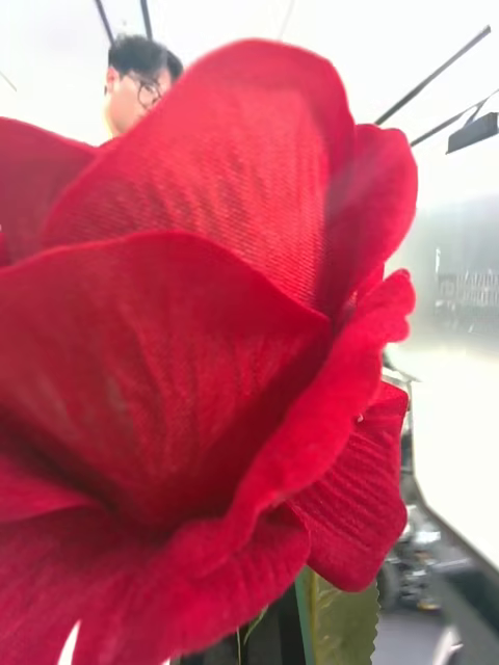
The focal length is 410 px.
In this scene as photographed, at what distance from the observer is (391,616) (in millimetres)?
1855

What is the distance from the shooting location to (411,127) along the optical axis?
9.763 feet

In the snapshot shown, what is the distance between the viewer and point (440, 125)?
2.788 meters

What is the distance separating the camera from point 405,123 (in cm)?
296.1
